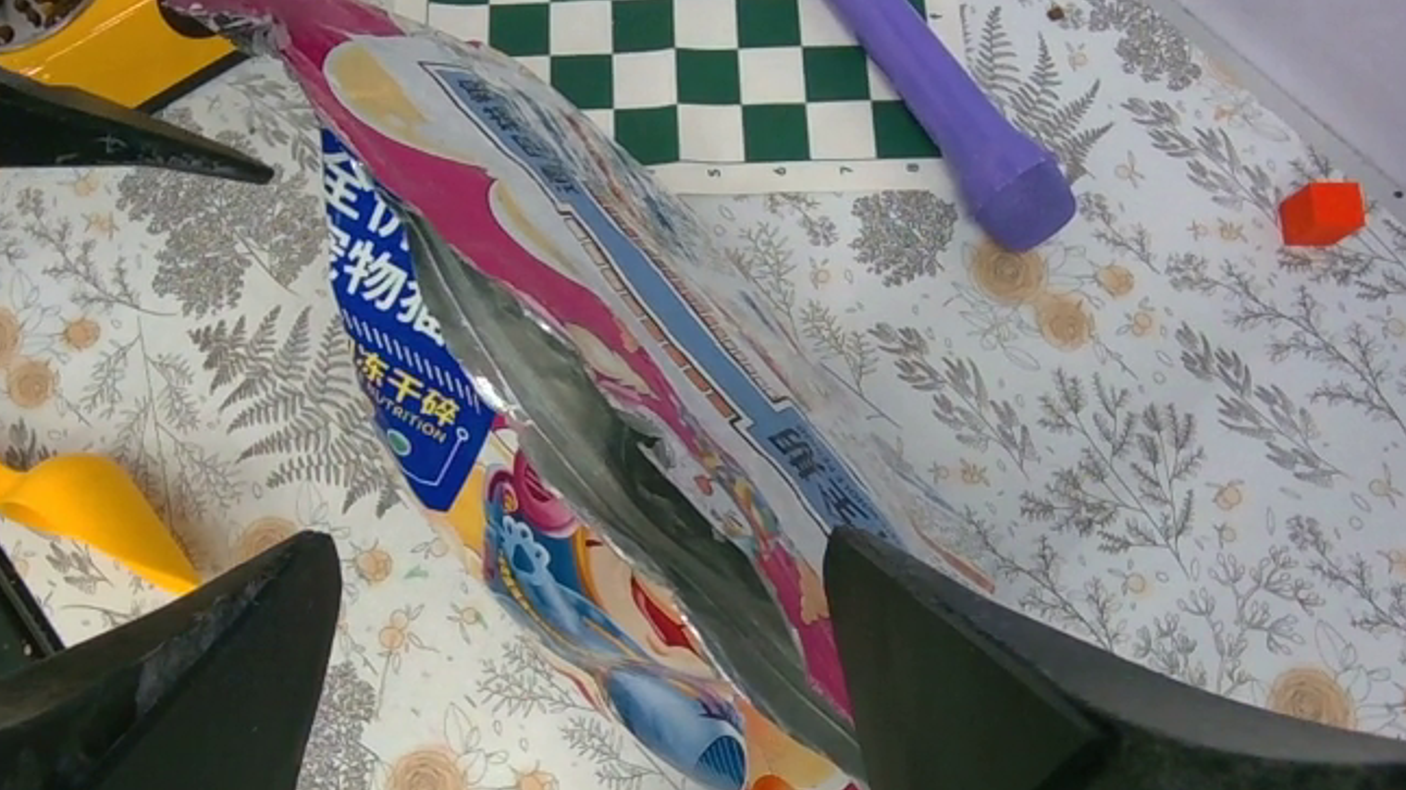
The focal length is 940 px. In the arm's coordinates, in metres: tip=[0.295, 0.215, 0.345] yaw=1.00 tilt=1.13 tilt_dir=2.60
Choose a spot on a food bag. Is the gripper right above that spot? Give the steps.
Food bag: pixel (586, 377)
Spot straight below the gripper: (616, 613)
Error right in the picture ≈ -0.002 m
Error up in the picture ≈ 0.044 m
Picture right, in the arm's axes = (cos(yaw), sin(yaw)) = (cos(1.00), sin(1.00)) = (0.540, 0.841)
Picture up, in the arm's axes = (-sin(yaw), cos(yaw)) = (-0.841, 0.540)
Move = error right * picture right + error up * picture up = -0.002 * (0.540, 0.841) + 0.044 * (-0.841, 0.540) = (-0.038, 0.022) m
New position = tip + move = (0.295, 0.215) + (-0.038, 0.022) = (0.257, 0.237) m
Length of the move = sqrt((-0.038)^2 + 0.022^2) = 0.044 m
Lined up (within 0.02 m)? 0.044 >= 0.02, so no
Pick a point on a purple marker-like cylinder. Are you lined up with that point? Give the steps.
Purple marker-like cylinder: pixel (1015, 188)
Spot straight below the gripper: (616, 613)
Error right in the picture ≈ 0.201 m
Error up in the picture ≈ 0.222 m
Picture right, in the arm's axes = (cos(yaw), sin(yaw)) = (cos(1.00), sin(1.00)) = (0.540, 0.841)
Picture up, in the arm's axes = (-sin(yaw), cos(yaw)) = (-0.841, 0.540)
Move = error right * picture right + error up * picture up = 0.201 * (0.540, 0.841) + 0.222 * (-0.841, 0.540) = (-0.078, 0.289) m
New position = tip + move = (0.295, 0.215) + (-0.078, 0.289) = (0.217, 0.504) m
Length of the move = sqrt((-0.078)^2 + 0.289^2) = 0.299 m
Lined up (within 0.02 m)? 0.299 >= 0.02, so no
